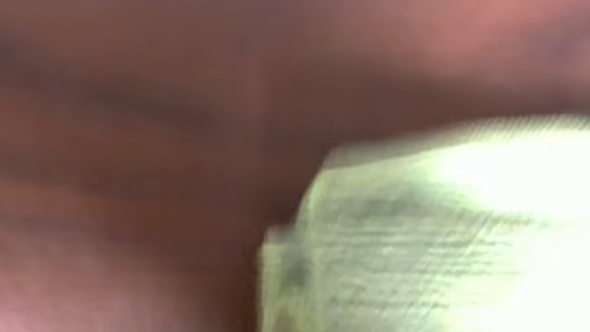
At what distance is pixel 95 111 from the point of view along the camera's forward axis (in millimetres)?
189

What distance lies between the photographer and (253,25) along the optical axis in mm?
206

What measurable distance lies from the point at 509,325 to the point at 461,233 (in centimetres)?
2.8

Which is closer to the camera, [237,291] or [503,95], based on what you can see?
[237,291]

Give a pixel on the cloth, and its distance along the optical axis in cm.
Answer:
(533, 317), 18.2 cm

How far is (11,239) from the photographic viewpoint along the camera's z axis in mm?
178

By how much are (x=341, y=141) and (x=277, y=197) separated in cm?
2.8

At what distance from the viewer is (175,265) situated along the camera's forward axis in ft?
0.62

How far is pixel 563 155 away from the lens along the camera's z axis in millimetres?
192

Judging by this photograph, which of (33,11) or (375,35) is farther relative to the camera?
(375,35)

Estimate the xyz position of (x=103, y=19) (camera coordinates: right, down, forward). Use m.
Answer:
(-0.058, -0.045, 0.193)

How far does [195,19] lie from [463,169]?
9.2cm

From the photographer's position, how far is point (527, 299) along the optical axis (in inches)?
7.17

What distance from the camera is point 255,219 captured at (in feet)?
0.65

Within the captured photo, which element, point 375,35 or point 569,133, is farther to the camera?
point 375,35

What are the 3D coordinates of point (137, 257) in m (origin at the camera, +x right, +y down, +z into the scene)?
(-0.046, 0.027, 0.188)

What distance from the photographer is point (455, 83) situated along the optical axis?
223 millimetres

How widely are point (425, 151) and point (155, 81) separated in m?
0.08
